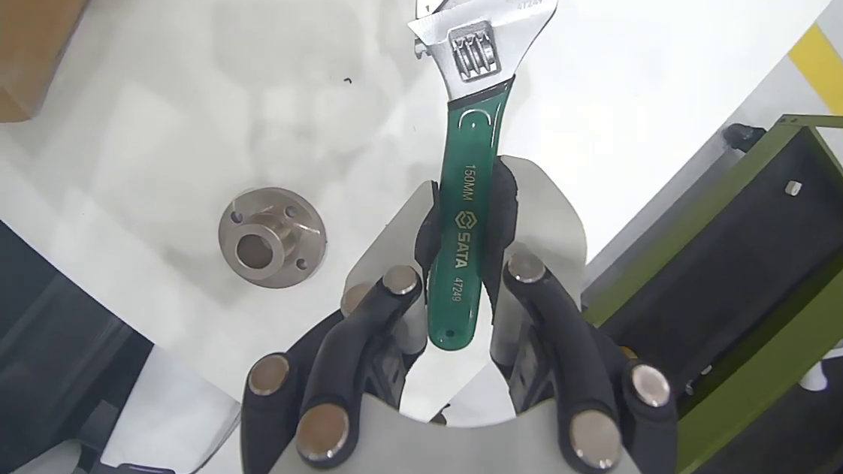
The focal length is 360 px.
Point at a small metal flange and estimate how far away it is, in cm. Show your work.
Location: (272, 247)
Edge pixels: (233, 199), (309, 275)
Size in the image = √((309 - 233)² + (275 - 199)²) = 107 px
Actual size ≈ 5.7 cm
Distance = focal length · actual size / size in the image = 360 · 5.7 / 107 = 19.2 cm
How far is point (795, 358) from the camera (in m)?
0.426
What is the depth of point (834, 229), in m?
0.732
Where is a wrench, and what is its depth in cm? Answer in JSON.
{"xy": [470, 104], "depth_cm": 10.8}
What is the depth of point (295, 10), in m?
0.176
